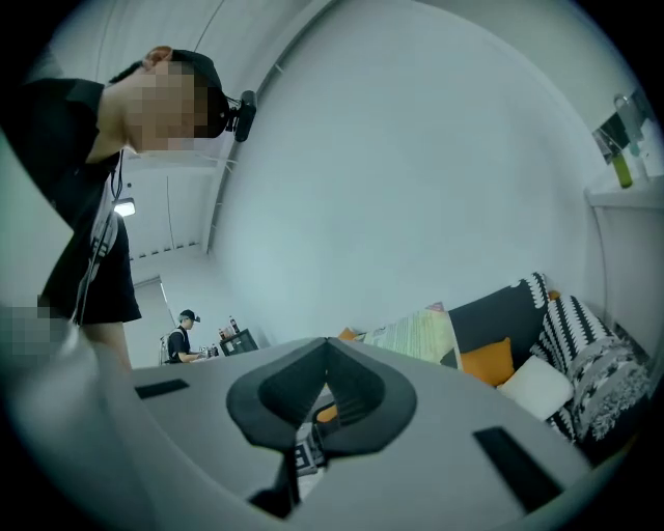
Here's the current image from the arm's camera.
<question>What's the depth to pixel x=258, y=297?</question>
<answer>It's 1444 millimetres away.</answer>
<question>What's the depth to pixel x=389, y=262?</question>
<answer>It's 631 millimetres away.</answer>
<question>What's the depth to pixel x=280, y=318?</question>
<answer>It's 1310 millimetres away.</answer>
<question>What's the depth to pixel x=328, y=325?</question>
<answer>It's 971 millimetres away.</answer>
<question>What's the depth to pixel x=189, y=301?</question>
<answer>It's 2159 millimetres away.</answer>
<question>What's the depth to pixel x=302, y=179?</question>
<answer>It's 755 millimetres away.</answer>
